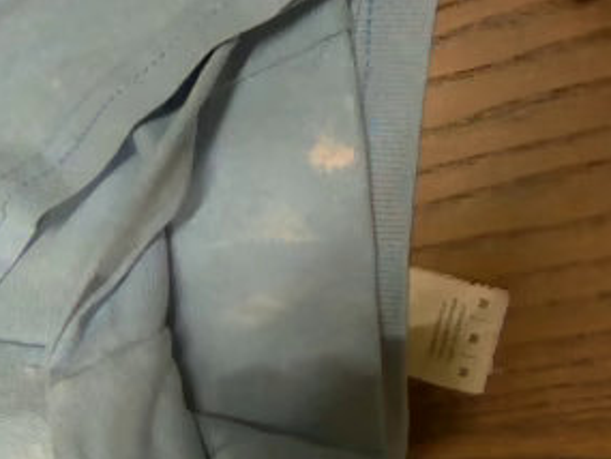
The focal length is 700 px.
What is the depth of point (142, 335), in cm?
16.3
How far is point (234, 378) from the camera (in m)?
0.176
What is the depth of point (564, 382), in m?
0.164
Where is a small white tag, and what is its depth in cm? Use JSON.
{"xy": [457, 309], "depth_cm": 16.9}
